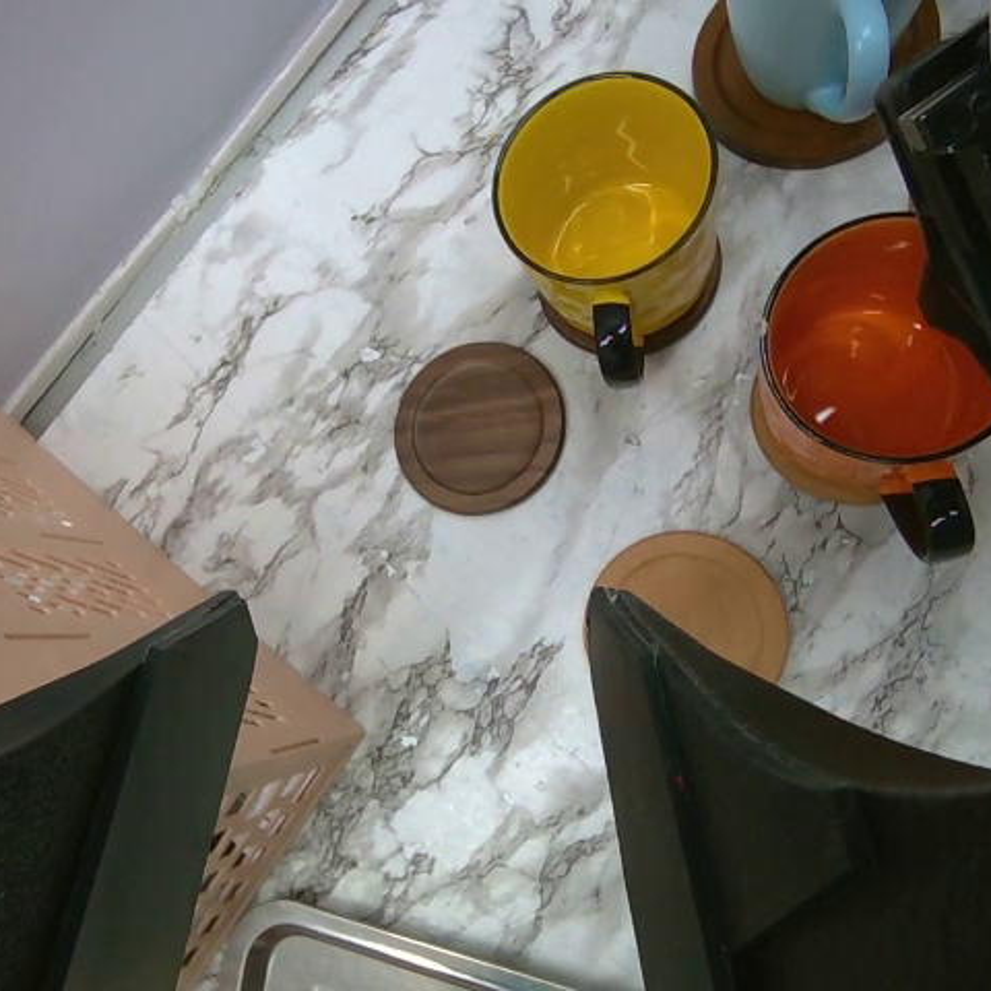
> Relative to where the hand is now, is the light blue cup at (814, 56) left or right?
right
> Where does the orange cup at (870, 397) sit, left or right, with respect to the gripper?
right
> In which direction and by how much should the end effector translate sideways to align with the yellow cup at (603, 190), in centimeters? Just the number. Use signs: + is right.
+8.1
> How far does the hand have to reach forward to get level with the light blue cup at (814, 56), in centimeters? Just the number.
27.1
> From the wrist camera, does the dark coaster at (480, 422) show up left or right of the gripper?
right
